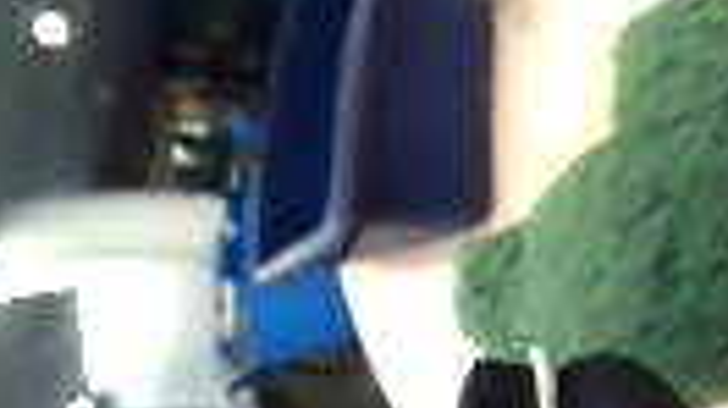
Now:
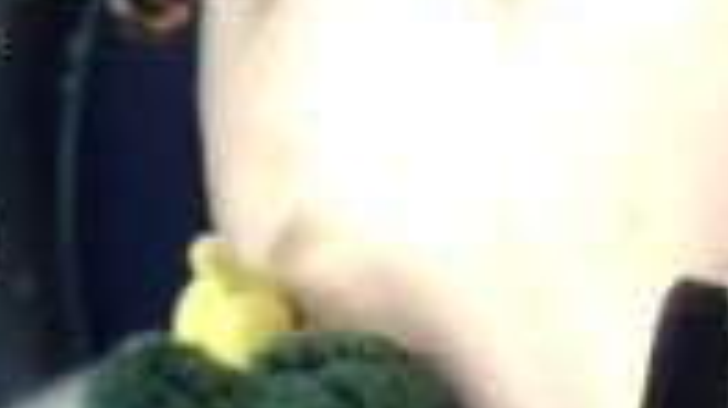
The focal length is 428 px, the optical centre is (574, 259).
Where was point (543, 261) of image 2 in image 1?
out of view
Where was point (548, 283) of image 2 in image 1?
out of view
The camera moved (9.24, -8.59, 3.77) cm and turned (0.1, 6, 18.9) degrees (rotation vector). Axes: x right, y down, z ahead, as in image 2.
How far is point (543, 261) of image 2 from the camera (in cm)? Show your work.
Match in image 1: out of view, so can't triangulate
Estimated depth ~ 9.8 cm
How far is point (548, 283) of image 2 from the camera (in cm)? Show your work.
Match in image 1: out of view, so can't triangulate
Estimated depth ~ 9.9 cm
